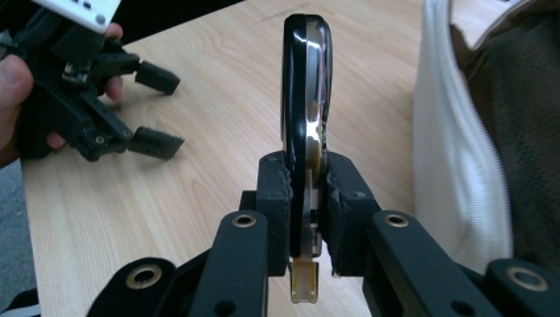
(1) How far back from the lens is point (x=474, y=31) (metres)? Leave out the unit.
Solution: 0.35
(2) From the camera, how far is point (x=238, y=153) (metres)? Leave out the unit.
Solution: 0.26
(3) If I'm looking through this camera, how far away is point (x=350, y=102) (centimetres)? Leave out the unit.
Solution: 29
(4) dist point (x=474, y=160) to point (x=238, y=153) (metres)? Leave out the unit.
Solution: 0.18
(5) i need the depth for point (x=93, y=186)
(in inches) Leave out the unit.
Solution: 10
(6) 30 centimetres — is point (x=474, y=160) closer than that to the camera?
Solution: yes
